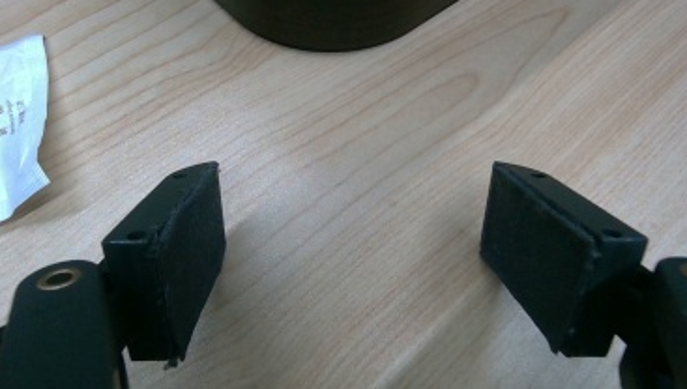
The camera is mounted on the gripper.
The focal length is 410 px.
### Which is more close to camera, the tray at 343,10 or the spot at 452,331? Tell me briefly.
The spot at 452,331, I think.

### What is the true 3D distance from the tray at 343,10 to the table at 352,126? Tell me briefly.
About 33 millimetres.

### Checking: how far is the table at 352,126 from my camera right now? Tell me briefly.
Close to 121 millimetres.

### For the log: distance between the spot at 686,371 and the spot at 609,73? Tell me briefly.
Roughly 113 millimetres.

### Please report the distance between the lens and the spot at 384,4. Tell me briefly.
The spot at 384,4 sits about 121 millimetres away.

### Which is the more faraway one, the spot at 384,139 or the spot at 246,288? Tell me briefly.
That would be the spot at 384,139.

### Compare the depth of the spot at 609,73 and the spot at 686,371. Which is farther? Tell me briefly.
The spot at 609,73, I'd say.

